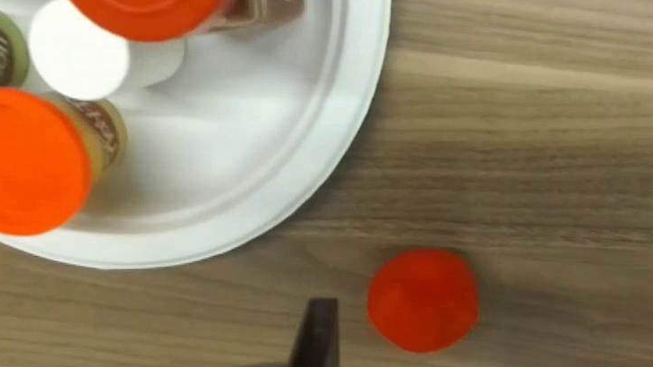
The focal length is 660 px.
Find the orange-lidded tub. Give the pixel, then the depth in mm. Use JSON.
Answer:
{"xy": [12, 160], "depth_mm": 238}

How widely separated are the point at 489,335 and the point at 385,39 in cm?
14.2

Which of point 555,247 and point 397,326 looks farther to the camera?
point 555,247

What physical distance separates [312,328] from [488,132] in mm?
156

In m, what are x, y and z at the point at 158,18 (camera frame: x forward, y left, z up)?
(0.163, 0.039, 0.039)

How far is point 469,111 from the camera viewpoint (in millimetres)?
267

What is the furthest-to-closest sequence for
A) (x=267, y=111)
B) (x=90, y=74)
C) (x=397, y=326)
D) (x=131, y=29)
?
(x=267, y=111)
(x=397, y=326)
(x=90, y=74)
(x=131, y=29)

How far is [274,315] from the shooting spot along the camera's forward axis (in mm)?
303

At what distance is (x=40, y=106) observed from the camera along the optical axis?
23.0 centimetres

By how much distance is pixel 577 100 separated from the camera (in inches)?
10.22

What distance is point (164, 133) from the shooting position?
0.928 ft

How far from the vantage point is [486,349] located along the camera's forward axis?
295 mm

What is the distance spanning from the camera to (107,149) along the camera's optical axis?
0.264 meters

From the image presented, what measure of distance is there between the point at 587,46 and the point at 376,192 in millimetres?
103

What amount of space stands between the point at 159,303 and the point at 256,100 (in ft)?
0.350

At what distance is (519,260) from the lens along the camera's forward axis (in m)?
0.281

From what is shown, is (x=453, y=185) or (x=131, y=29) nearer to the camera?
(x=131, y=29)

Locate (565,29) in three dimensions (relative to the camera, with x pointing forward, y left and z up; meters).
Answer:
(0.253, -0.093, 0.060)
